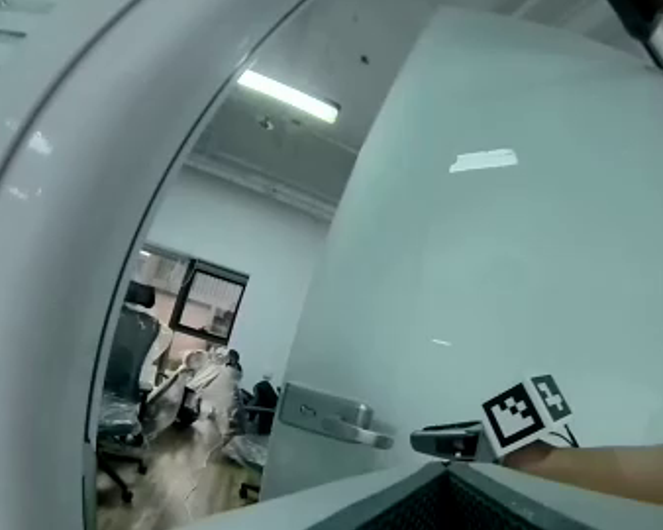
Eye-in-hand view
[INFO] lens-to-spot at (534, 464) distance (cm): 20.9
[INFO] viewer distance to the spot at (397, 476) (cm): 8.6
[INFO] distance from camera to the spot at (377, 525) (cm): 6.2
